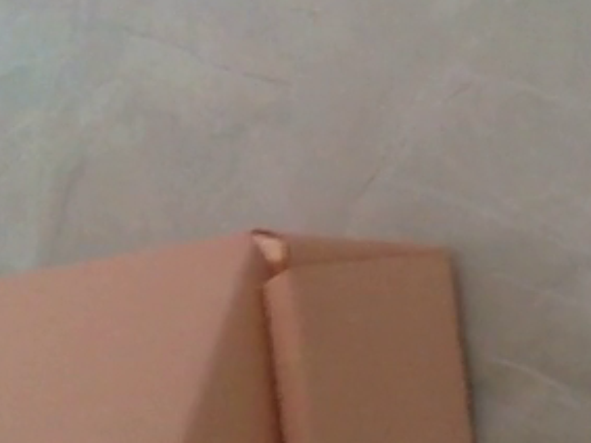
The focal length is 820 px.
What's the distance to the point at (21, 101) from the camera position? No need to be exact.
Estimated at 25 cm.

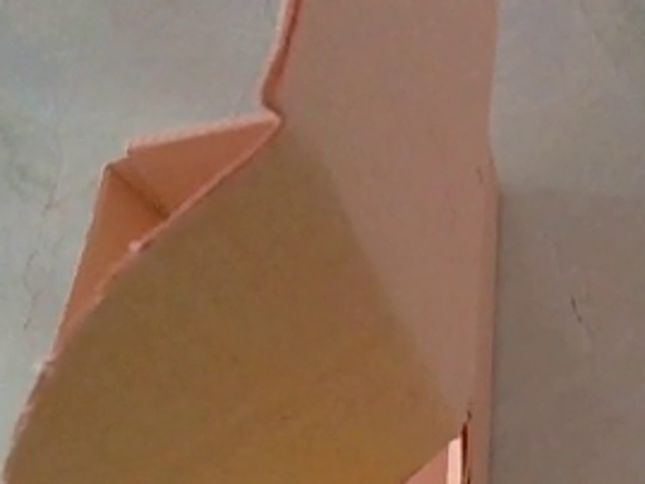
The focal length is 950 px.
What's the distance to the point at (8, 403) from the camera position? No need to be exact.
Estimated at 30 cm.

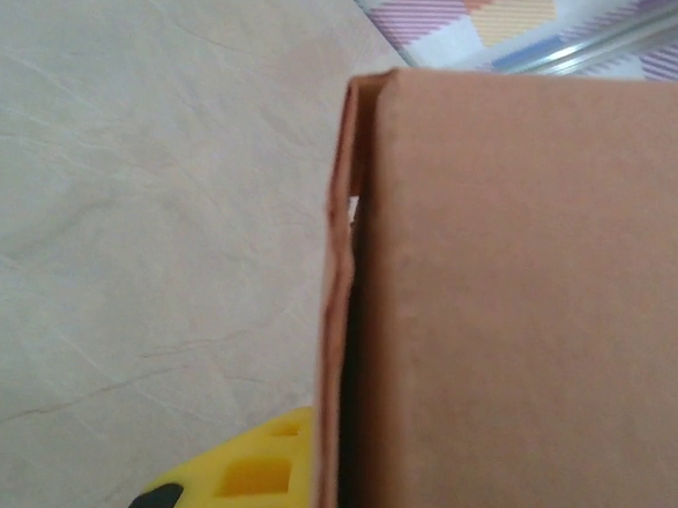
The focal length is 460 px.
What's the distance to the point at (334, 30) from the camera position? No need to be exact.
Estimated at 37 cm.

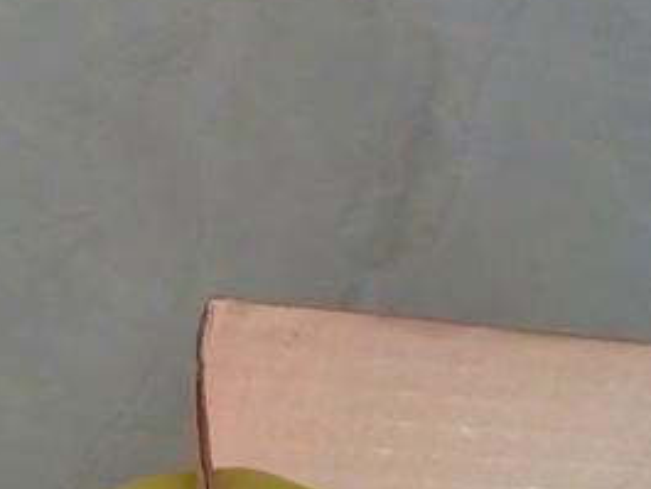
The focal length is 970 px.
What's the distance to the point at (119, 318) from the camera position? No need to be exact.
Estimated at 25 cm.

